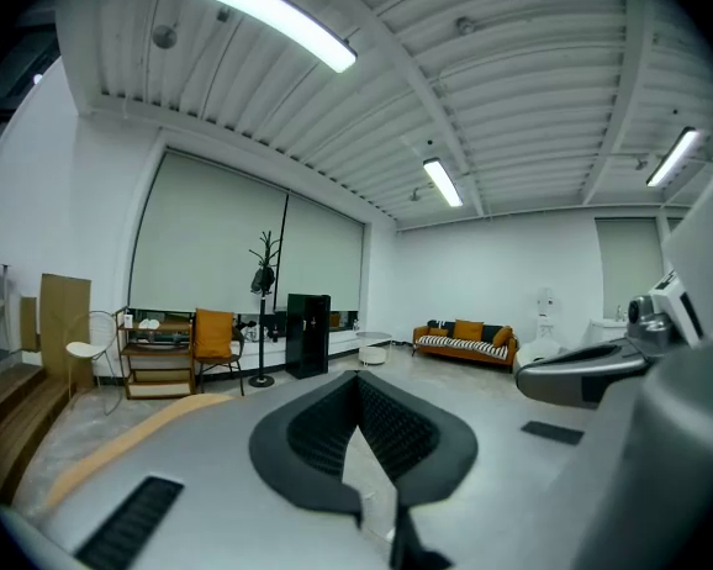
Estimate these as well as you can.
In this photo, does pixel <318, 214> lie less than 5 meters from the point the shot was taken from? Yep.
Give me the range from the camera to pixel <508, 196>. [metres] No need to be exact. 2.5 meters.
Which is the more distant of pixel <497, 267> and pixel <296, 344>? Pixel <497, 267>.
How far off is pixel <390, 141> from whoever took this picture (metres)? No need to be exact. 1.9 meters.
